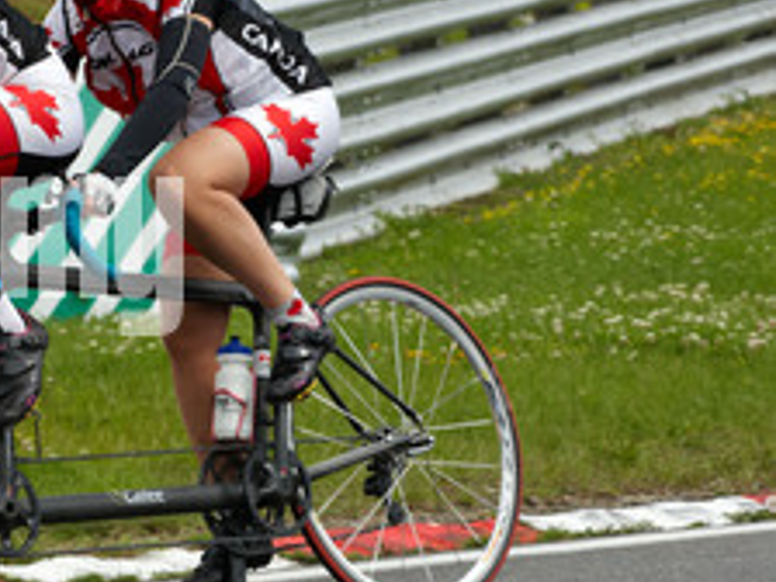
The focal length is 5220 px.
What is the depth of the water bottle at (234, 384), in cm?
1385.9
